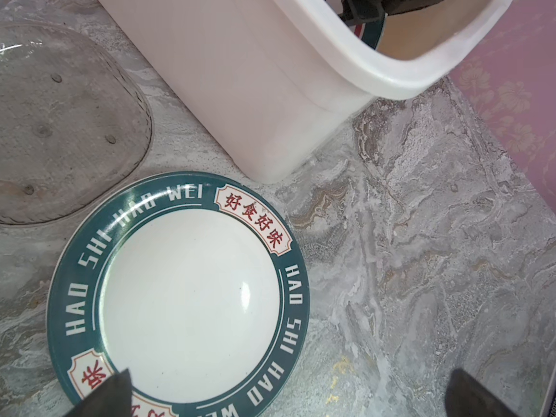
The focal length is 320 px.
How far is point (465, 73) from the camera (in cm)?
53.9
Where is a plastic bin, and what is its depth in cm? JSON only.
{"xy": [217, 7], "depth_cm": 18.6}
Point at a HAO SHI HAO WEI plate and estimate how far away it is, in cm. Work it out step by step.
Pixel: (178, 291)
Edge pixels: (73, 234), (284, 381)
Size in the image = √((284 - 73)² + (381 - 234)²) = 257 px
True size ≈ 17.9 cm
Distance from the camera = focal length · true size / size in the image = 320 · 17.9 / 257 = 22.3 cm
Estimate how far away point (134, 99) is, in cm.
28.2
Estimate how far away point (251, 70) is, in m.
0.199
